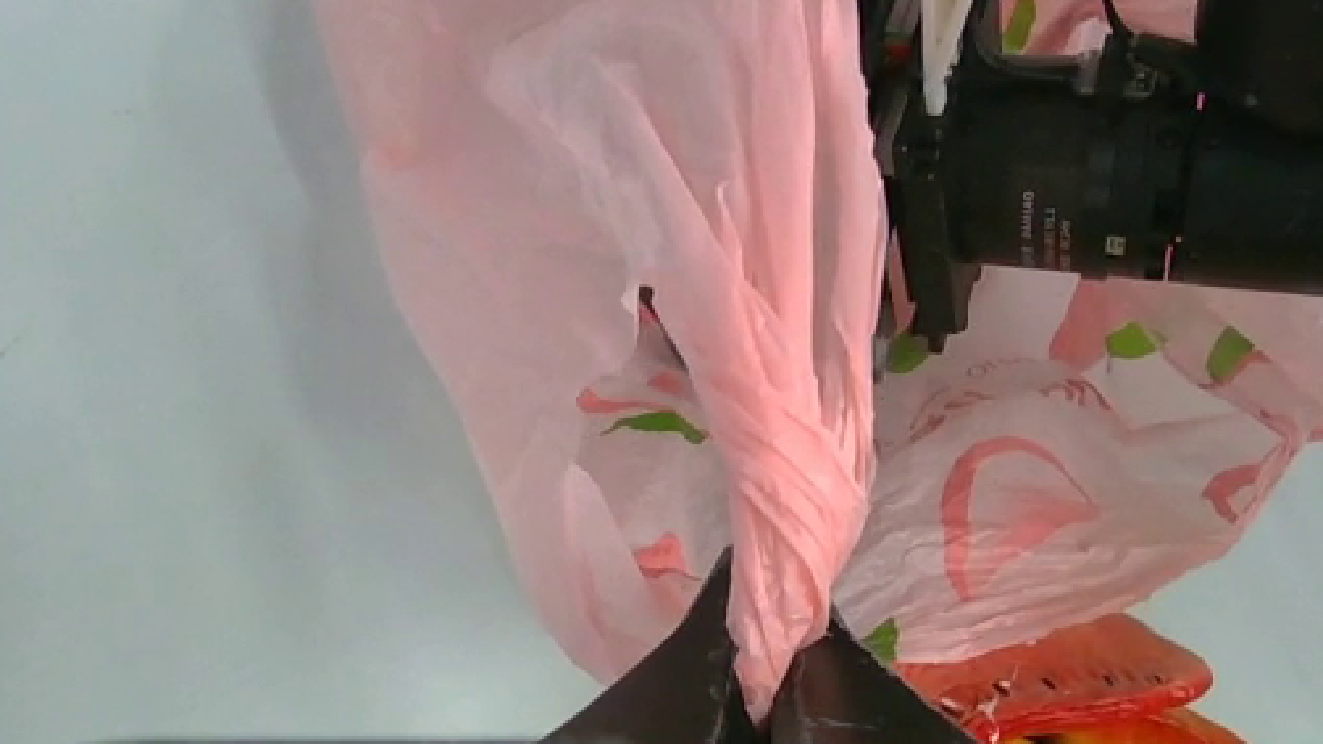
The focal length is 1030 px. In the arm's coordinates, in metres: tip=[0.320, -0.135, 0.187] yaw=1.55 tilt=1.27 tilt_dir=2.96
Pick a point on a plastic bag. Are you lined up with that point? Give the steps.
Plastic bag: at (795, 469)
Spot straight below the gripper: (753, 554)
Gap right in the picture ≈ -0.012 m (measured in the arm's xy plane; from this camera angle, the point appears right of the landing spot)
Gap up in the picture ≈ 0.001 m
Picture right, in the arm's axes = (cos(yaw), sin(yaw)) = (cos(1.55), sin(1.55)) = (0.021, 1.000)
Picture up, in the arm's axes = (-sin(yaw), cos(yaw)) = (-1.000, 0.021)
Move = gap right * picture right + gap up * picture up = -0.012 * (0.021, 1.000) + 0.001 * (-1.000, 0.021) = (-0.001, -0.012) m
Target = tip + move = (0.320, -0.135) + (-0.001, -0.012) = (0.319, -0.147) m
Length of the move = sqrt((-0.001)^2 + (-0.012)^2) = 0.012 m
Lined up (within 0.02 m)? 0.012 < 0.02, so yes
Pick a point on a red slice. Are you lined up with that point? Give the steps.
Red slice: at (1056, 676)
Spot straight below the gripper: (753, 554)
Gap right in the picture ≈ 0.158 m
Gap up in the picture ≈ 0.002 m
Picture right, in the arm's axes = (cos(yaw), sin(yaw)) = (cos(1.55), sin(1.55)) = (0.021, 1.000)
Picture up, in the arm's axes = (-sin(yaw), cos(yaw)) = (-1.000, 0.021)
Move = gap right * picture right + gap up * picture up = 0.158 * (0.021, 1.000) + 0.002 * (-1.000, 0.021) = (0.001, 0.158) m
Target = tip + move = (0.320, -0.135) + (0.001, 0.158) = (0.321, 0.023) m
Length of the move = sqrt(0.001^2 + 0.158^2) = 0.158 m
Lined up (within 0.02 m)? 0.158 >= 0.02, so no
